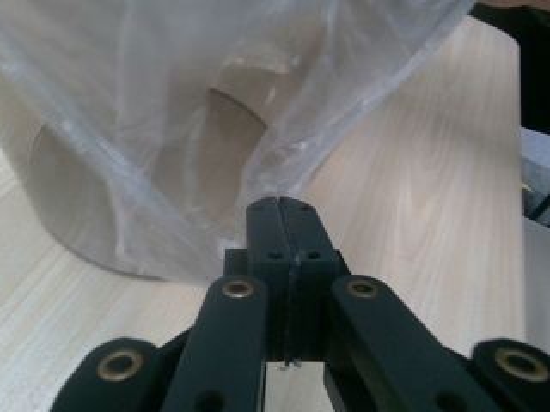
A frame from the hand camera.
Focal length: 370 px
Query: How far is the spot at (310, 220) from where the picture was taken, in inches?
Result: Looks like 4.1in.
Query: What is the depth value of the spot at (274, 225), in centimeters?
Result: Its depth is about 10.0cm.
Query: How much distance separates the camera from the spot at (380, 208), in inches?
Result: I'd estimate 9.3in.
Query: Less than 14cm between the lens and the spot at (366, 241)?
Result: No
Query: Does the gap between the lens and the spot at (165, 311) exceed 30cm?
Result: No
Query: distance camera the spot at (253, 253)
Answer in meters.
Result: Maybe 0.086m.
